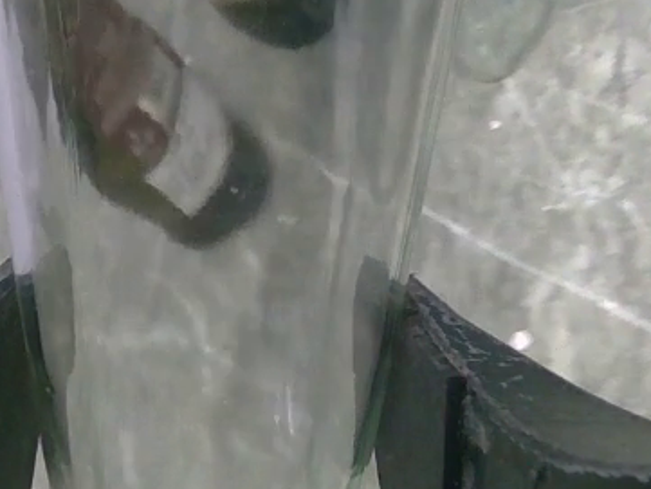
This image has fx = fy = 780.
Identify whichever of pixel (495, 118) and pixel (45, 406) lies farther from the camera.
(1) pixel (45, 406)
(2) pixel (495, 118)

(2) pixel (495, 118)

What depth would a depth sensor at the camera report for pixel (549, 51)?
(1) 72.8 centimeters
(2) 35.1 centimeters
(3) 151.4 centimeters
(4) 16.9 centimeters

(2) 35.1 centimeters

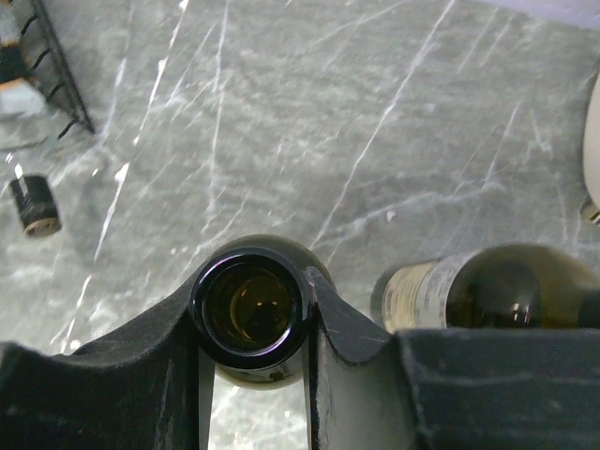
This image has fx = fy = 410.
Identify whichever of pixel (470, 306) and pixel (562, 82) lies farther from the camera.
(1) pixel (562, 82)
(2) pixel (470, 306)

(1) pixel (562, 82)

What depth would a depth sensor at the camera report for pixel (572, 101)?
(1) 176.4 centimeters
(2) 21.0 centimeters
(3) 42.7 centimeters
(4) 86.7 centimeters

(3) 42.7 centimeters

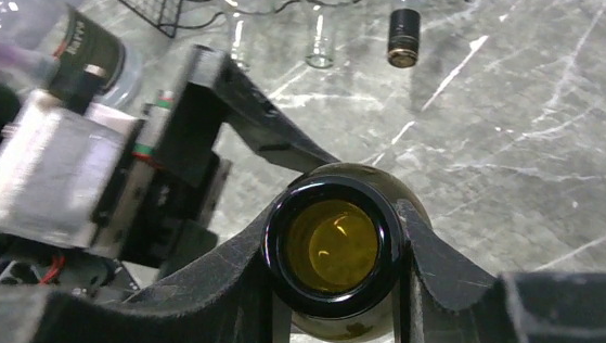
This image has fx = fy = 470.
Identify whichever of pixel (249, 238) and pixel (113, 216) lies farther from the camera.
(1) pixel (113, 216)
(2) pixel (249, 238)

(1) pixel (113, 216)

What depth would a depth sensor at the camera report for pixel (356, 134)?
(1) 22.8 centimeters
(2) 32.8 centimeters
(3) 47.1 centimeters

(3) 47.1 centimeters

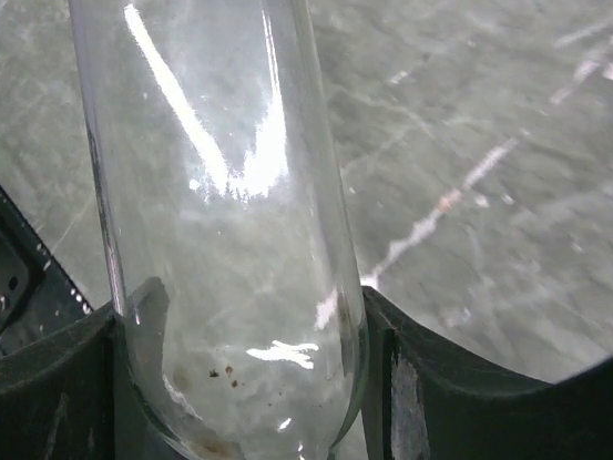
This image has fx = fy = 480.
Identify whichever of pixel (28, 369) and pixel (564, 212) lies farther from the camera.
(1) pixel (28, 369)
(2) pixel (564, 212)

(2) pixel (564, 212)

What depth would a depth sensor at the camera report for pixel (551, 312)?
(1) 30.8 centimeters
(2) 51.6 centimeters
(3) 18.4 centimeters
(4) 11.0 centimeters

(3) 18.4 centimeters

